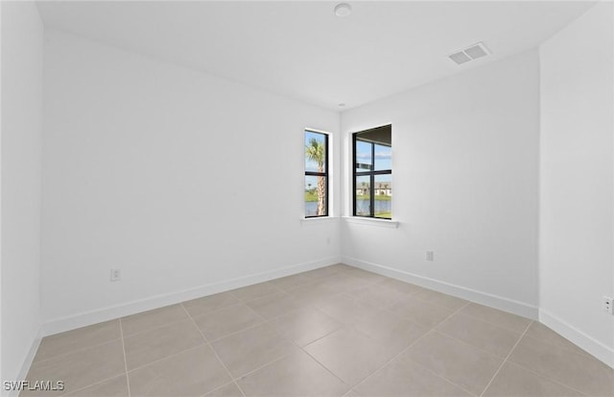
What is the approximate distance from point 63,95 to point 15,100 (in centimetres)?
86

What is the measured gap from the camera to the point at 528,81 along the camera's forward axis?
271cm

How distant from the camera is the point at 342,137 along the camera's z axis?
477 cm

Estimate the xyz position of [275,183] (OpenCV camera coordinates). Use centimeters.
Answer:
(-44, -22, 393)

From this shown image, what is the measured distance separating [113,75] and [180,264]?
79.0 inches

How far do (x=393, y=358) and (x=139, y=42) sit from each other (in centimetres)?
347

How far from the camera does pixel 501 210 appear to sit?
2.90m

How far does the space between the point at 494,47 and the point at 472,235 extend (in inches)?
76.1

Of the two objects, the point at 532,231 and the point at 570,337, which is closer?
the point at 570,337

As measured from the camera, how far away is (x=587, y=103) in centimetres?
216

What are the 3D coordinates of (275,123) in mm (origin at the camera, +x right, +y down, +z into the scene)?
(-440, -1055, 3906)

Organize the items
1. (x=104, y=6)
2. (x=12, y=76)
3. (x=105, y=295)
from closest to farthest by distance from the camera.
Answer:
1. (x=12, y=76)
2. (x=104, y=6)
3. (x=105, y=295)

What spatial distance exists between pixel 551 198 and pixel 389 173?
1961 mm

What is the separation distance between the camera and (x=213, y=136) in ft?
10.8

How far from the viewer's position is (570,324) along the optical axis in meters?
2.28

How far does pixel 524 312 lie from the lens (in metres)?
2.71

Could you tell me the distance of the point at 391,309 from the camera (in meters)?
2.90

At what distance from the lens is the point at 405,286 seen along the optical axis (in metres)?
3.59

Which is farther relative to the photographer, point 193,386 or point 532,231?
point 532,231

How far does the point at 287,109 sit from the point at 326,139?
3.33 ft

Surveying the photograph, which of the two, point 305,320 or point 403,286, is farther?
point 403,286

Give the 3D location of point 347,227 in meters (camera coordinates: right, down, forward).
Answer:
(0.69, 0.49, 4.67)

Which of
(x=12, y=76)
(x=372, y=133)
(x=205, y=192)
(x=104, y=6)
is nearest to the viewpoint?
(x=12, y=76)
